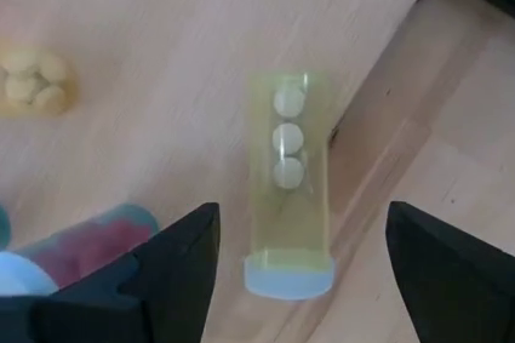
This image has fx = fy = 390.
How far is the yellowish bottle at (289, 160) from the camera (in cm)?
12.3
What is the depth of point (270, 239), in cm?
13.7
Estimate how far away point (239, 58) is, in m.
0.131
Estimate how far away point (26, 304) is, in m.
0.035
